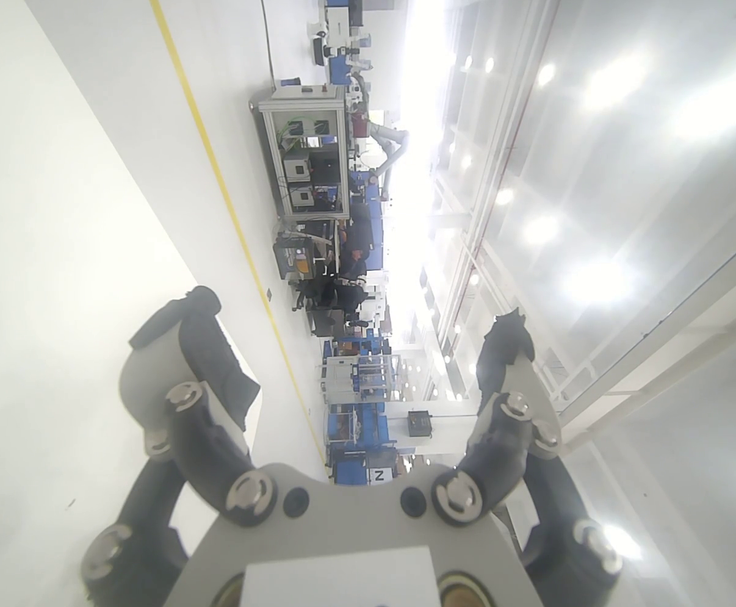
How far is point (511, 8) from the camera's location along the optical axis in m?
4.27

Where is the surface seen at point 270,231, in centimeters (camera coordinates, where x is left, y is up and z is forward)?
(109.1, 79.2, 299.8)

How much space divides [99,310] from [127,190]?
0.614 feet

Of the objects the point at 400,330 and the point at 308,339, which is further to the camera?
the point at 400,330

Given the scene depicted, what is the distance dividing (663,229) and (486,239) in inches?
116.14

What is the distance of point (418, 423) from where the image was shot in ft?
21.10

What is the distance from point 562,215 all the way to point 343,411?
18.257ft

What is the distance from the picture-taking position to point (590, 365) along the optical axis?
4.31m

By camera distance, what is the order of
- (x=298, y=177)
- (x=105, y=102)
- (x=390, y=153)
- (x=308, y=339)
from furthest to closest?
(x=308, y=339) > (x=390, y=153) > (x=298, y=177) > (x=105, y=102)

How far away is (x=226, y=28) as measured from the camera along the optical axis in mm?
2154

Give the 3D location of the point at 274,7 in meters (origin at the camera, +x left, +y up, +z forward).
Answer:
(1.093, 3.429, 3.194)

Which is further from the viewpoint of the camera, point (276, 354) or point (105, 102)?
point (276, 354)

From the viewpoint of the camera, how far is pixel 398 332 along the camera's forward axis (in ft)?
22.47

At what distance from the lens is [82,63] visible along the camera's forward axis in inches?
40.43

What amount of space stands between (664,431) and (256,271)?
18.054ft

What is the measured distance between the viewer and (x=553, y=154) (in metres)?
4.17

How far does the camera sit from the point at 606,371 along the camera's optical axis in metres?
4.00

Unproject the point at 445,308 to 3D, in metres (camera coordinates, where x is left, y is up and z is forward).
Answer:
(-1.927, -0.135, 6.877)

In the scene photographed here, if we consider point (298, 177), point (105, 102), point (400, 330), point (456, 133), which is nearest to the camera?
point (105, 102)

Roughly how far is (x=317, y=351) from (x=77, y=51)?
15.830 ft

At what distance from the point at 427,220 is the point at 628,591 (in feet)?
20.93

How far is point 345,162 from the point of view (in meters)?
3.18

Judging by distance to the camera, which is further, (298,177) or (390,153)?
(390,153)
